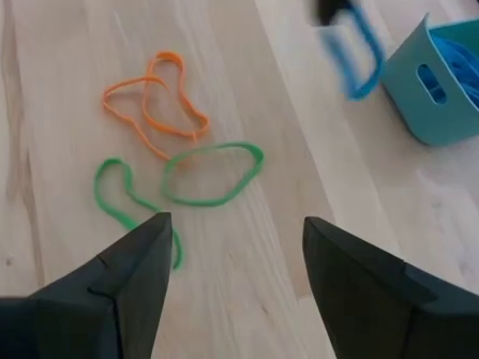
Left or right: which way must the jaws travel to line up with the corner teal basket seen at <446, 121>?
Right.

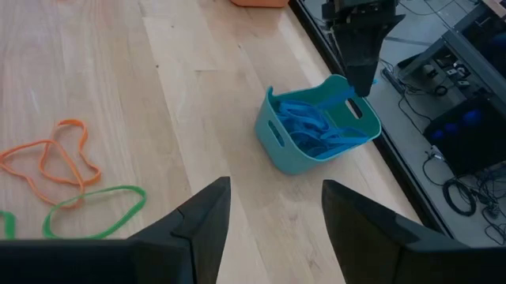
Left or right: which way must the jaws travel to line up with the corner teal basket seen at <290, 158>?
Right.

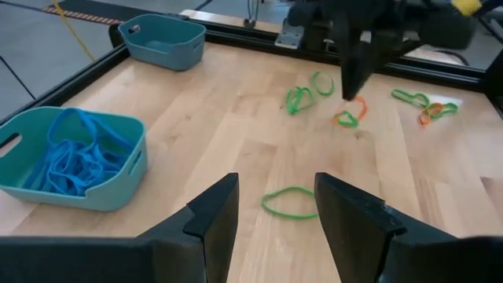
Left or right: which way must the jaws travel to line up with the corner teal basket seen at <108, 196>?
Left.

